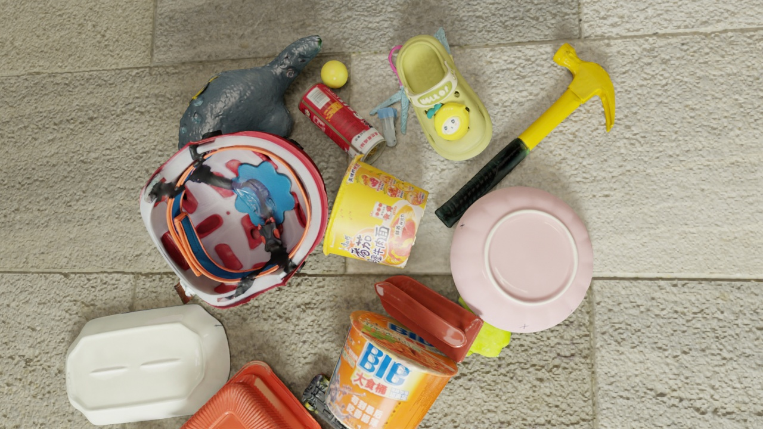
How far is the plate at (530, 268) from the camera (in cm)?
70.2
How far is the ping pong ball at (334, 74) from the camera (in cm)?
80.7
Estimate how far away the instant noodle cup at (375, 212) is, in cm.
72.4
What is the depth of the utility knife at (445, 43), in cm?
77.6
